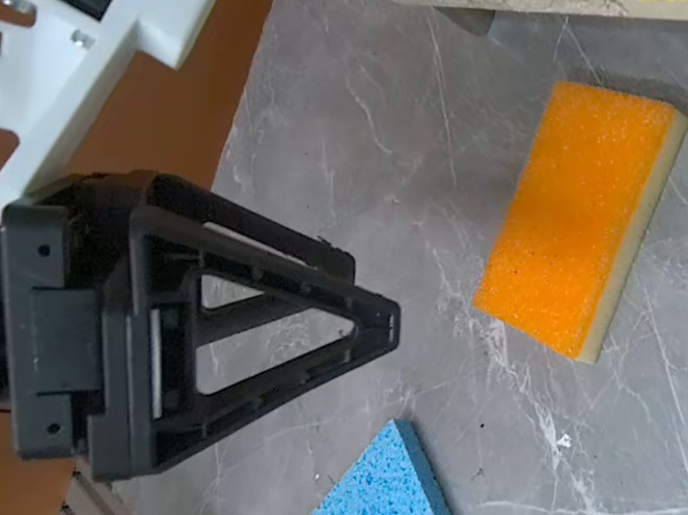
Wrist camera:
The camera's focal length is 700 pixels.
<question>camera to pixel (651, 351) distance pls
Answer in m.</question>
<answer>0.281</answer>
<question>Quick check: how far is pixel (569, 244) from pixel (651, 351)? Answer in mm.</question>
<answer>60</answer>
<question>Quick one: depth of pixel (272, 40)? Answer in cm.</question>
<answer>61.0</answer>
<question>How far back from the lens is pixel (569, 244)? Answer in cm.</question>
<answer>30.6</answer>
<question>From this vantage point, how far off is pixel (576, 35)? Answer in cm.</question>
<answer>35.9</answer>
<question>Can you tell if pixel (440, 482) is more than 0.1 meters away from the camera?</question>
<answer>Yes</answer>
